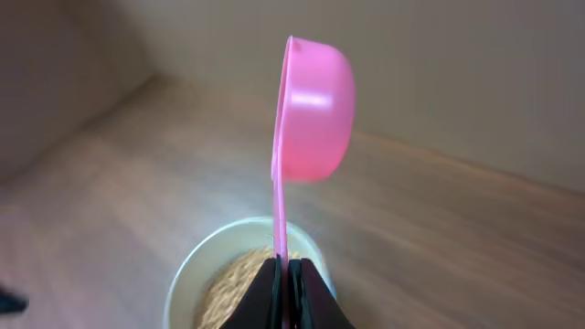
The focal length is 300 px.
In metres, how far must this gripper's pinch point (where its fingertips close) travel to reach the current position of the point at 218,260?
0.294

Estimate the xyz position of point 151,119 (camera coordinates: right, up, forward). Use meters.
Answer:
(-0.361, 0.116, 0.771)

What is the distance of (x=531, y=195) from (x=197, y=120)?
0.653 meters

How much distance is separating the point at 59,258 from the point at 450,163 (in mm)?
682

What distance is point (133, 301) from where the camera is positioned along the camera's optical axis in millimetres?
431

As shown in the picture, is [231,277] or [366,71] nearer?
[231,277]

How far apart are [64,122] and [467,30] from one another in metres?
0.924

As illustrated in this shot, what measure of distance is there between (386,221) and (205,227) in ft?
0.944

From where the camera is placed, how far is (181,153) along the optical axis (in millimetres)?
644

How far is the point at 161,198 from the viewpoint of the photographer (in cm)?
56.0

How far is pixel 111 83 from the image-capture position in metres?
0.841

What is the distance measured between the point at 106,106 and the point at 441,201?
890 millimetres

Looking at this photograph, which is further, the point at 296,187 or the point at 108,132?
the point at 108,132

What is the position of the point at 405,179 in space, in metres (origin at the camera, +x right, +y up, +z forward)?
(0.182, -0.025, 0.464)

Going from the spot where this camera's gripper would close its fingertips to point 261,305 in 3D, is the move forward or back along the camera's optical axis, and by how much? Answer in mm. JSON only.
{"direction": "back", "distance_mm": 32}

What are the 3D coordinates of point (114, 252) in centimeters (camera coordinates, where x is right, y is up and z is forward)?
(-29.7, -15.1, 49.9)

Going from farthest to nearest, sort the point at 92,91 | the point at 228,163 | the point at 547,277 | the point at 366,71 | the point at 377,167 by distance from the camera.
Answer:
the point at 92,91, the point at 228,163, the point at 377,167, the point at 366,71, the point at 547,277

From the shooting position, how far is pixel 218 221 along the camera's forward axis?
1.618 ft

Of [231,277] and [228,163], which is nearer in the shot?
[231,277]

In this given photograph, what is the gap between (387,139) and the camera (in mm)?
527

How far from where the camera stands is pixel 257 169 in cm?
55.5

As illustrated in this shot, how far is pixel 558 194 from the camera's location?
392mm

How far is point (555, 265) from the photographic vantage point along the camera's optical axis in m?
0.338

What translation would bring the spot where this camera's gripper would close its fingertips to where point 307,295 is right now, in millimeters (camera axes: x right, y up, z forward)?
(4, 5, -27)

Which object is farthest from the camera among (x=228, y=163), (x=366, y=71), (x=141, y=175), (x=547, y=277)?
(x=141, y=175)

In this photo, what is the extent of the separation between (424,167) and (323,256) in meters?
0.216

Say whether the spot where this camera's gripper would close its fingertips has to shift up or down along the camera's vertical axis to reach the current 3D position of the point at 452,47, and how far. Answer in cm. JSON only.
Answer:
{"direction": "up", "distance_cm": 17.4}
